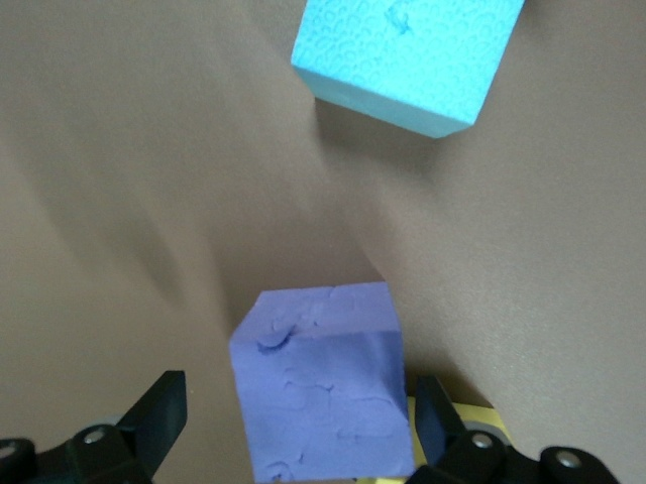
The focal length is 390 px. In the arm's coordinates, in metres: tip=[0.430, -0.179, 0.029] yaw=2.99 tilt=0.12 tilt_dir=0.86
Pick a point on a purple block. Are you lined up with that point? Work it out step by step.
Purple block: pixel (324, 388)
Going straight down, the gripper lands at: (301, 394)
Offset right in the picture ≈ 0.012 m
Offset up in the picture ≈ 0.017 m
Picture right, in the arm's axes = (cos(yaw), sin(yaw)) = (cos(2.99), sin(2.99)) = (-0.989, 0.151)
Picture up, in the arm's axes = (-sin(yaw), cos(yaw)) = (-0.151, -0.989)
Move = offset right × picture right + offset up × picture up = 0.012 × (-0.989, 0.151) + 0.017 × (-0.151, -0.989) = (-0.014, -0.015) m
New position = tip + move = (0.430, -0.179) + (-0.014, -0.015) = (0.416, -0.194) m
Distance to move = √((-0.014)² + (-0.015)²) = 0.021 m
Lined up (within 0.02 m)? 0.021 ≥ 0.02, so no
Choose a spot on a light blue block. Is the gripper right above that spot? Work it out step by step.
Light blue block: pixel (410, 55)
Going straight down, the gripper lands at: (301, 394)
Offset right in the picture ≈ 0.039 m
Offset up in the picture ≈ 0.124 m
Picture right, in the arm's axes = (cos(yaw), sin(yaw)) = (cos(2.99), sin(2.99)) = (-0.989, 0.151)
Picture up, in the arm's axes = (-sin(yaw), cos(yaw)) = (-0.151, -0.989)
Move = offset right × picture right + offset up × picture up = 0.039 × (-0.989, 0.151) + 0.124 × (-0.151, -0.989) = (-0.057, -0.117) m
New position = tip + move = (0.430, -0.179) + (-0.057, -0.117) = (0.373, -0.296) m
Distance to move = √((-0.057)² + (-0.117)²) = 0.130 m
Lined up (within 0.02 m)? 0.130 ≥ 0.02, so no
